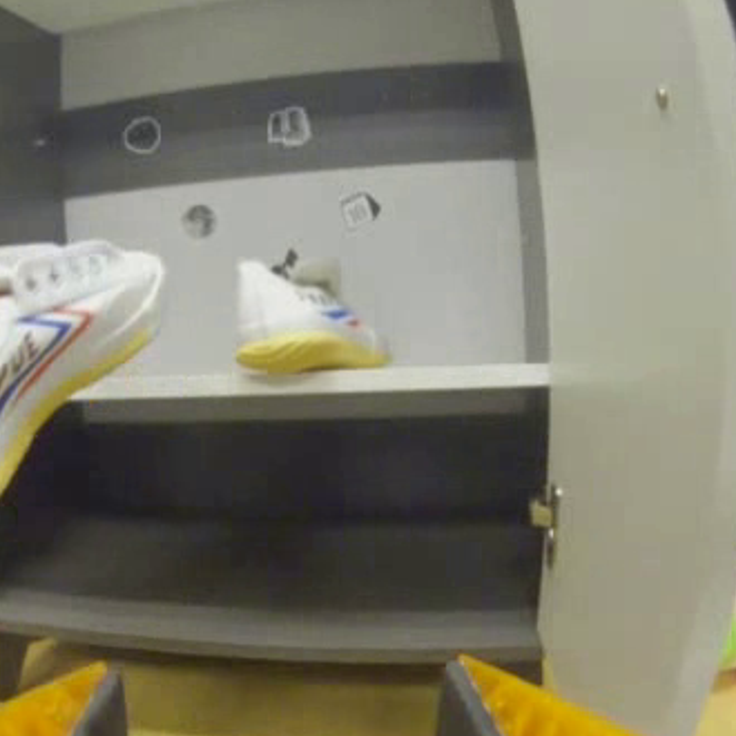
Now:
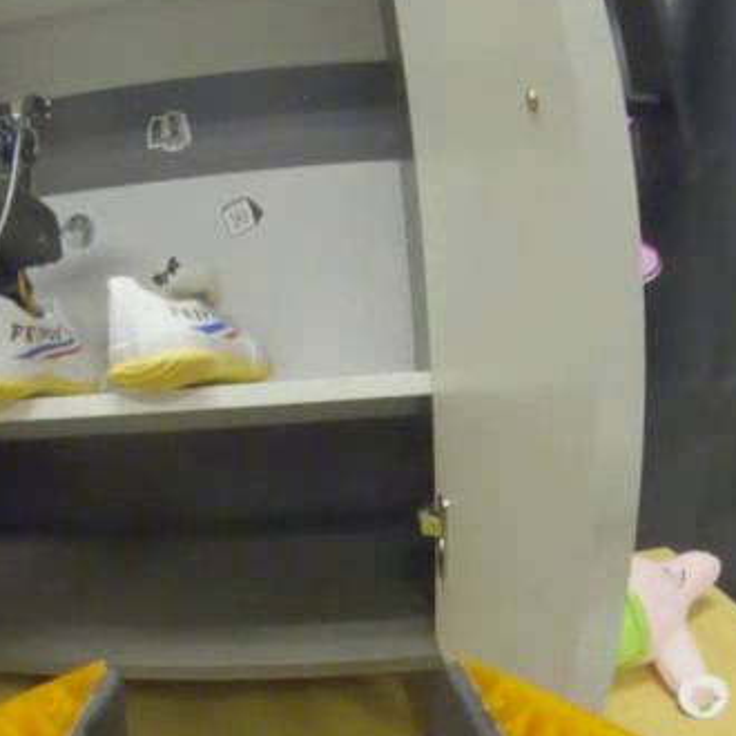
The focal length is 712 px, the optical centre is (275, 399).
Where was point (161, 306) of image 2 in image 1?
[288, 290]
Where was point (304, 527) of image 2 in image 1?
[413, 519]
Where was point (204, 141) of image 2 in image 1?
[323, 137]
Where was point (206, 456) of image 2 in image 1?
[320, 445]
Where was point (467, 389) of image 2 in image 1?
[582, 381]
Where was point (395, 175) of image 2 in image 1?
[511, 173]
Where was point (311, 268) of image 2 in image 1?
[430, 263]
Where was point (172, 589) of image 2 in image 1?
[281, 573]
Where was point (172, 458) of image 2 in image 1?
[287, 446]
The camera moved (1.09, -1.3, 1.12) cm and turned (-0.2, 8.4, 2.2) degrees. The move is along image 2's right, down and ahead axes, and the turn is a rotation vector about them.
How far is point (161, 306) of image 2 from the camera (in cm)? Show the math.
Match in image 1: (288, 290)
Lens distortion: too large to triangulate
Depth by eye ~ 43.6 cm
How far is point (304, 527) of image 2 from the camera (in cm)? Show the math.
Match in image 1: (413, 519)
Lens distortion: too large to triangulate
Depth by eye ~ 68.8 cm
